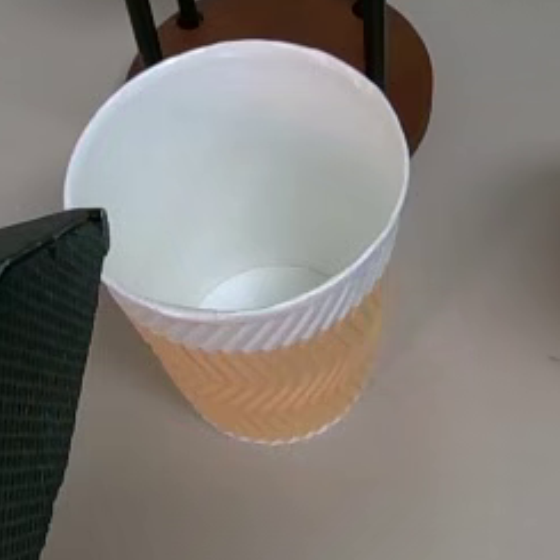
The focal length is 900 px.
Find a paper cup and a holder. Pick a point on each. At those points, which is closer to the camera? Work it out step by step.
Paper cup: pixel (245, 168), depth ≈ 23.1 cm
Holder: pixel (213, 19), depth ≈ 32.8 cm
Depths: 23.1 < 32.8
Answer: paper cup
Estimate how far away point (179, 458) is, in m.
0.239
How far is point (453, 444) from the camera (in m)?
0.238
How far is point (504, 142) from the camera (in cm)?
29.7
